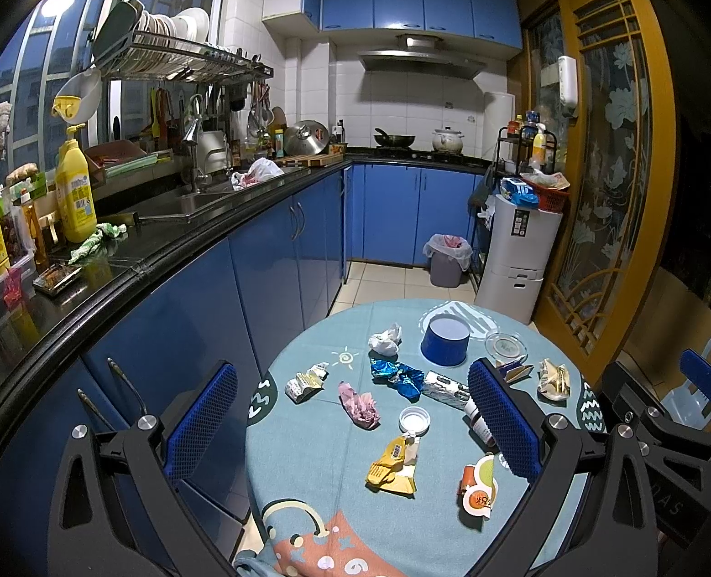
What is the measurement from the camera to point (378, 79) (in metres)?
1.788

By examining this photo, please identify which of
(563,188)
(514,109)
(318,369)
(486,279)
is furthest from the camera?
(514,109)

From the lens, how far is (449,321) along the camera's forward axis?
1.466 feet

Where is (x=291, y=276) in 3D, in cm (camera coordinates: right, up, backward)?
(-20.6, 3.9, -89.1)

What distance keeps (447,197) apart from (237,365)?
64.05 inches

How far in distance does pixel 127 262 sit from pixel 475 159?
2.311 metres

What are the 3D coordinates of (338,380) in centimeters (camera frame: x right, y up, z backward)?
(-2.4, -13.3, -39.3)

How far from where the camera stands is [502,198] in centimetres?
117.8

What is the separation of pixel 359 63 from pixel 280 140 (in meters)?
0.997

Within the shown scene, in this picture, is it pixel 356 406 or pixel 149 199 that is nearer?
pixel 356 406

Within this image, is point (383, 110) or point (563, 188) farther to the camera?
point (383, 110)

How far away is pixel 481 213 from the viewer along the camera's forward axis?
61.05 inches

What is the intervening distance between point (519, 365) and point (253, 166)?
1.137 m

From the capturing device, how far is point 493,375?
0.093m

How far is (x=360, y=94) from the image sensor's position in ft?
6.146

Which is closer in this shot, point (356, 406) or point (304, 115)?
point (356, 406)

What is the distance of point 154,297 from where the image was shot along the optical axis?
32.5cm

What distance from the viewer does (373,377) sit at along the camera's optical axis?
0.399 m

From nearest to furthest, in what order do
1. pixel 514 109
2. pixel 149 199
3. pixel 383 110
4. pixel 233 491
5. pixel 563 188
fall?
1. pixel 233 491
2. pixel 149 199
3. pixel 563 188
4. pixel 514 109
5. pixel 383 110

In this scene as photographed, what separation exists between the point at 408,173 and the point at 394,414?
1648 mm

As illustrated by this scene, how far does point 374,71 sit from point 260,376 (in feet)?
7.446

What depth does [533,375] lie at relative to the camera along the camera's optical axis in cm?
38.6

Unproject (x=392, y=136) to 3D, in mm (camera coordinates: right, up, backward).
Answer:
(259, 1059, -1756)
